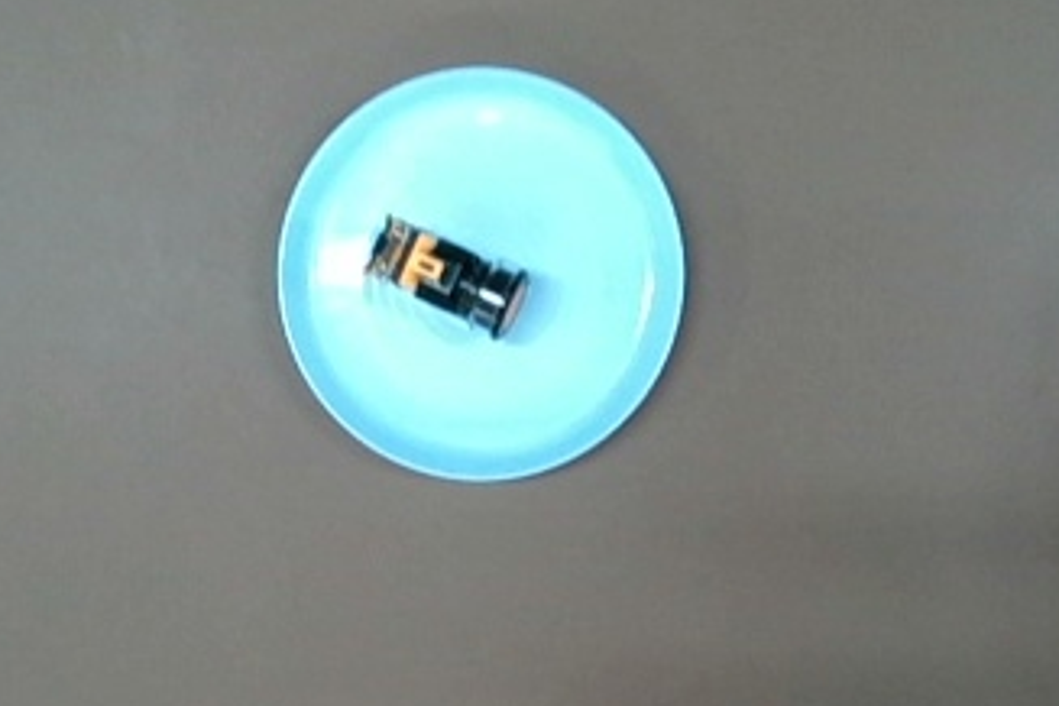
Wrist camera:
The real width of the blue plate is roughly 184 millimetres.
